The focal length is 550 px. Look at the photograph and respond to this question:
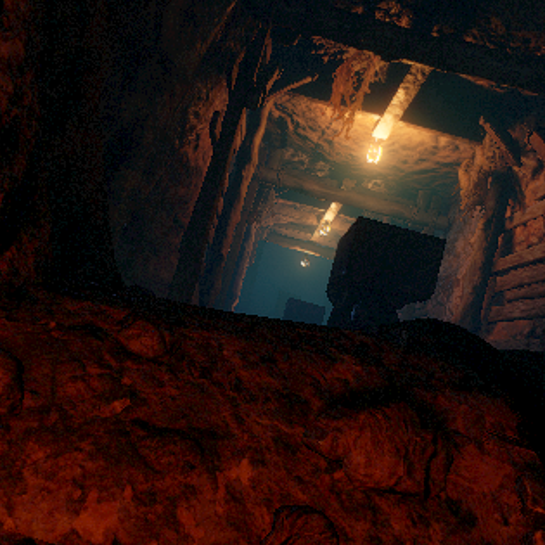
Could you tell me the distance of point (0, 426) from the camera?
1.48 meters

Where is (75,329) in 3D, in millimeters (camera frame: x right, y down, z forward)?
(-637, 184, 1746)

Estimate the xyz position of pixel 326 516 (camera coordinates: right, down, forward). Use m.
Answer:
(0.13, 0.63, 1.44)

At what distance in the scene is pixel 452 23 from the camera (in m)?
6.40

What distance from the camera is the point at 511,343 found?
304 inches

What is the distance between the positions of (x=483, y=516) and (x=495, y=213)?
834cm

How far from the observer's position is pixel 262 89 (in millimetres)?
6748

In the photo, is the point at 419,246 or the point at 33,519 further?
the point at 419,246

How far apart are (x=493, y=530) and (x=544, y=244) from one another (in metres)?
6.86

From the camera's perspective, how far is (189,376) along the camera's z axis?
1.70 metres

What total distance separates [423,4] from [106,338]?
258 inches

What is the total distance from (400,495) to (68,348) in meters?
1.06

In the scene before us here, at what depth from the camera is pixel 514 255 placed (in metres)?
8.42

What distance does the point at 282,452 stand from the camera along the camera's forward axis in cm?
156

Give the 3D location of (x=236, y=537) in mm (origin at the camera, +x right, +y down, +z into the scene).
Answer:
(-97, 684, 1422)

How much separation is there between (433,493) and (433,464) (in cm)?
8

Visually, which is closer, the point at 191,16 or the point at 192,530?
the point at 192,530

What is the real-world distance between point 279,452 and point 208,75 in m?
5.46

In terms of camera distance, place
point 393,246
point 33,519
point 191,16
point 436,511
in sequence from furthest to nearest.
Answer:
point 393,246, point 191,16, point 436,511, point 33,519

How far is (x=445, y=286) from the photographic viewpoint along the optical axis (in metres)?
12.1

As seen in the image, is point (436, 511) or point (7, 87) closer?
point (436, 511)

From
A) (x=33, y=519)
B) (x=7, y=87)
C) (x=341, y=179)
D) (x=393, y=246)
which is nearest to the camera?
(x=33, y=519)

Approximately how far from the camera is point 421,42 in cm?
640
